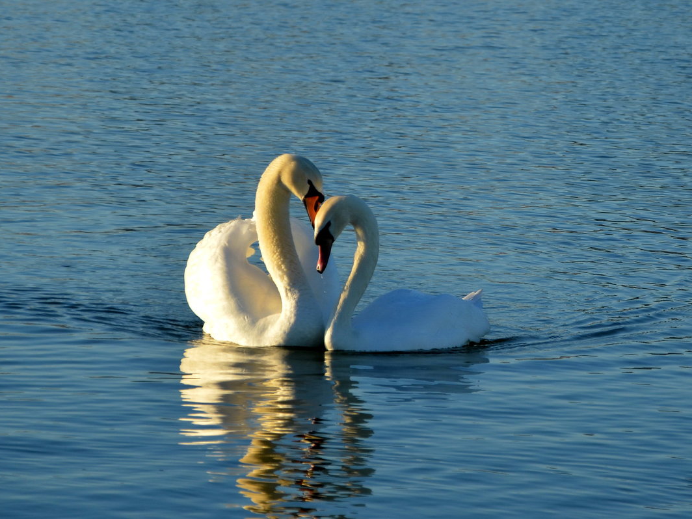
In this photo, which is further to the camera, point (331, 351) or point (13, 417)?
point (331, 351)

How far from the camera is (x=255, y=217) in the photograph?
21.1 m

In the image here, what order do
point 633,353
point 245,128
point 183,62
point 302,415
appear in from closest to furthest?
1. point 302,415
2. point 633,353
3. point 245,128
4. point 183,62

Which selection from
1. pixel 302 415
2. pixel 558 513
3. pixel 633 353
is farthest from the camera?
pixel 633 353

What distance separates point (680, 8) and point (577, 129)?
31.0 metres

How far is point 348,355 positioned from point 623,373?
216cm

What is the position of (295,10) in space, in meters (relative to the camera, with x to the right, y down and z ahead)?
(-1.25, -6.17, 65.24)

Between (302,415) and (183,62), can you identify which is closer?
(302,415)

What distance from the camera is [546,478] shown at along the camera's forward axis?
14.5m

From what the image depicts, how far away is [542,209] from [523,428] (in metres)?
13.8

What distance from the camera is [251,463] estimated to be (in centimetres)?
1465

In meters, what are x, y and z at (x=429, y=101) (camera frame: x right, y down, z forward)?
(1.37, -2.59, 43.41)

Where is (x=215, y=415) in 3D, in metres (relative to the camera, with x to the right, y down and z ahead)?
(-0.81, 0.97, 16.46)

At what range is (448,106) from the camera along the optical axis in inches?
1676

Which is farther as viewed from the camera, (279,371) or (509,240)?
(509,240)

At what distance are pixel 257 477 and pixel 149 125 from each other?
24.3 metres

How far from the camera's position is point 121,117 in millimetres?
38733

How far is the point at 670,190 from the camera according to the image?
31.9 meters

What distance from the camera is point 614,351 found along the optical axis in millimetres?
20058

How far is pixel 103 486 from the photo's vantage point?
13.6 metres

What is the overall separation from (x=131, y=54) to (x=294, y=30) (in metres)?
8.76

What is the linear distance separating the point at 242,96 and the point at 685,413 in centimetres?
2706

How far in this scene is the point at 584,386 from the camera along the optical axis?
18196mm
